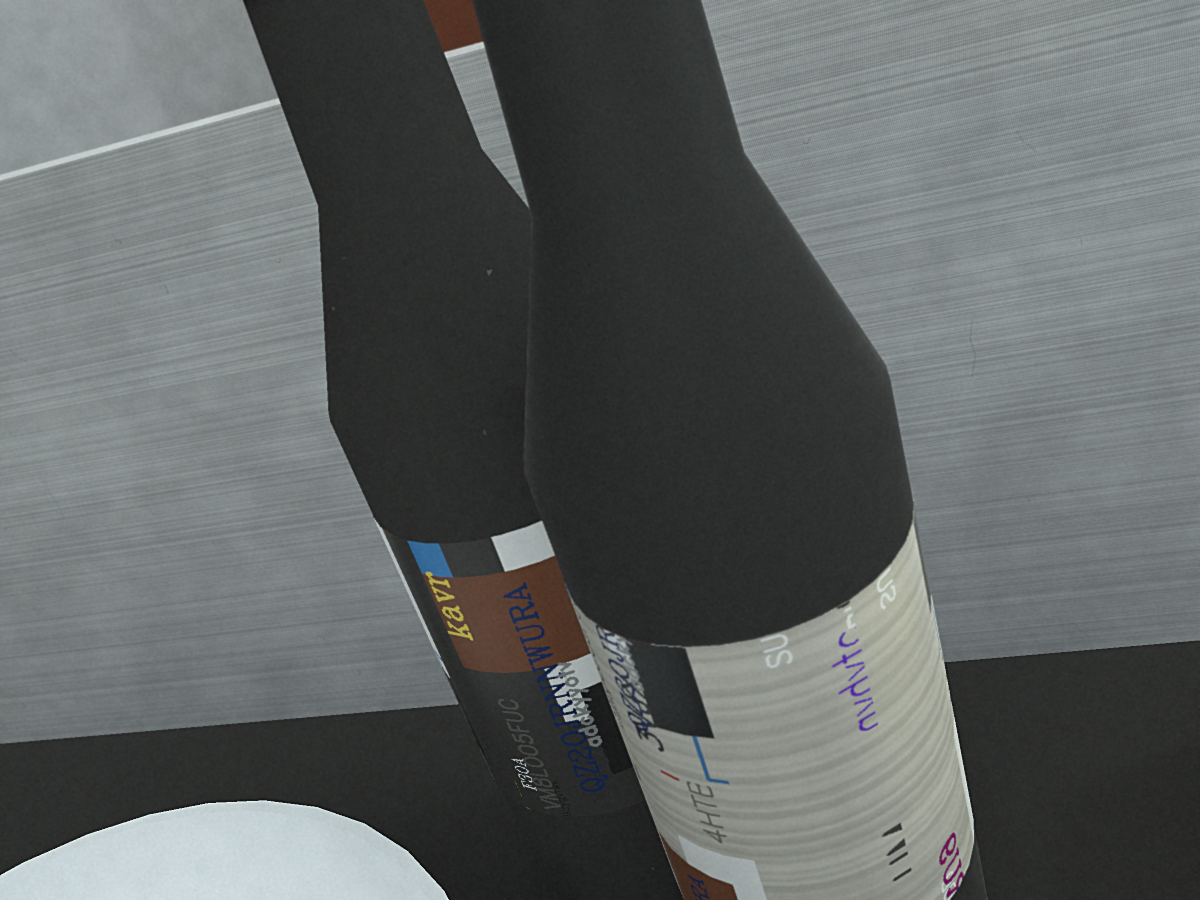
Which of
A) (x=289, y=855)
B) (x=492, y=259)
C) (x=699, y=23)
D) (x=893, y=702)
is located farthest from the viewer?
(x=289, y=855)

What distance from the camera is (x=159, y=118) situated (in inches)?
89.30

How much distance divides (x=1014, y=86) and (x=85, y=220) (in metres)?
0.500

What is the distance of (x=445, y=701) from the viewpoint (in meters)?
0.812

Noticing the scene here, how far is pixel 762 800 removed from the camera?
0.617 feet

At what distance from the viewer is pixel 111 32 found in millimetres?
2185

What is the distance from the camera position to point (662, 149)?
15.1 cm

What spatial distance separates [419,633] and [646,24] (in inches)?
26.50

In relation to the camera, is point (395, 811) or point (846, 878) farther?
point (395, 811)

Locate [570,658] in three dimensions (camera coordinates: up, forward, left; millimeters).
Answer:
(-42, 232, 6)

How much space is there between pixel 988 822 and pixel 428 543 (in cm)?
15.0

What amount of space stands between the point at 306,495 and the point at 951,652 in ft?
1.352

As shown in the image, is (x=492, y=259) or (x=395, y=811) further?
(x=395, y=811)

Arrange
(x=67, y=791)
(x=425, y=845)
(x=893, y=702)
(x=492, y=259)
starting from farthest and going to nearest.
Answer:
1. (x=67, y=791)
2. (x=425, y=845)
3. (x=492, y=259)
4. (x=893, y=702)

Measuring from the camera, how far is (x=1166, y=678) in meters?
0.292

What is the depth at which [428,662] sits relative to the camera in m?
0.795

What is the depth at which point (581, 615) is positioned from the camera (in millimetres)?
191

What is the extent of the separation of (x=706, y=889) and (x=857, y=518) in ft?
0.272

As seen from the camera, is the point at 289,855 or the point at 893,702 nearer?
the point at 893,702

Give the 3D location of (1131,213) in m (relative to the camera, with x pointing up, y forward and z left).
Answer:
(0.112, 0.549, -0.251)

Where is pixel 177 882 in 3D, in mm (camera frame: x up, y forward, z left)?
(-102, 273, 99)

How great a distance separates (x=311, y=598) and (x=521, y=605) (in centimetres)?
59.1

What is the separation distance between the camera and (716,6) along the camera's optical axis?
53.5 cm
